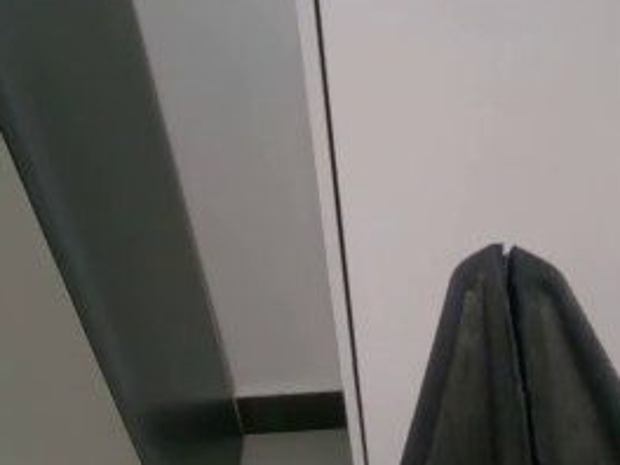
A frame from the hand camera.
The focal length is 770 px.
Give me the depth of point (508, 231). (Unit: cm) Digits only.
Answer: 48.2
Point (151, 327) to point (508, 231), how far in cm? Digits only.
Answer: 32.0
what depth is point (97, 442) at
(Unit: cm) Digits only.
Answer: 61.7
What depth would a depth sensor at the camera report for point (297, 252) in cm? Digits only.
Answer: 81.8
